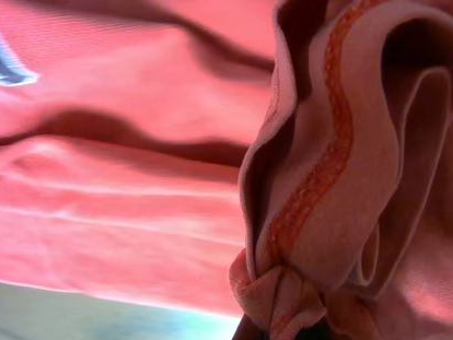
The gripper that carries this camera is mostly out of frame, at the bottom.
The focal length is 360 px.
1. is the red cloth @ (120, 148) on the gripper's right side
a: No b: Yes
a
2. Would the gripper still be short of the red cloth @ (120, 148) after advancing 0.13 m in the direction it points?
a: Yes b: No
b
